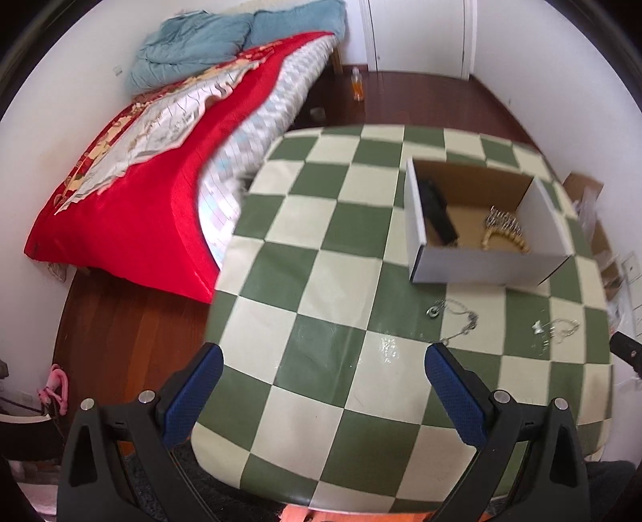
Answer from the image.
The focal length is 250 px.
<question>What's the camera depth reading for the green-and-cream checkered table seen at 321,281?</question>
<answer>In this image, the depth of the green-and-cream checkered table seen at 321,281 is roughly 273 mm.</answer>
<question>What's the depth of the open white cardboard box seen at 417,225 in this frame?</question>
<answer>Seen from the camera, the open white cardboard box seen at 417,225 lies at a depth of 204 mm.</answer>
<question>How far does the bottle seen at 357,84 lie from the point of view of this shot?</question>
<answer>In camera coordinates, the bottle seen at 357,84 has a depth of 1238 mm.</answer>
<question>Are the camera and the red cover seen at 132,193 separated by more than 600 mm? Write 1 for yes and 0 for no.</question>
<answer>0</answer>
